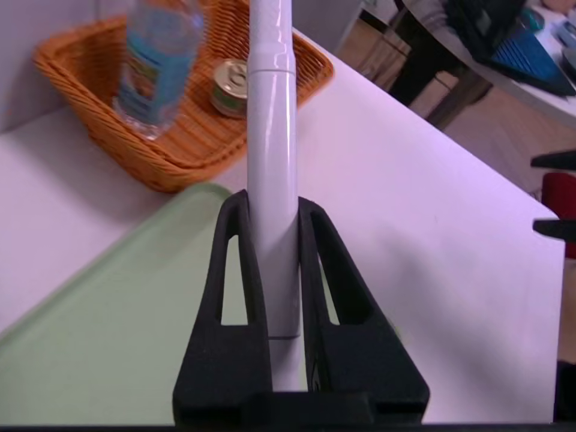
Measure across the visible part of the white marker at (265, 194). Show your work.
Actual span ~ 1.6 cm
Edge pixels: (248, 195), (297, 194)
Span in the image = sqrt((297 - 248)**2 + (195 - 194)**2) = 49 px
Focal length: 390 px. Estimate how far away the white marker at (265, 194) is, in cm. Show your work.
Distance = focal length * actual span / span in the image = 390 * 1.6 / 49 = 12.7 cm
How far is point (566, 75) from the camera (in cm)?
93.7
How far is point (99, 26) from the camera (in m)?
0.37
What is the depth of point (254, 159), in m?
0.13
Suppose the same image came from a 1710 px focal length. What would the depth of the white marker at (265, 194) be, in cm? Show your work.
Distance = focal length * actual span / span in the image = 1710 * 1.6 / 49 = 55.8 cm
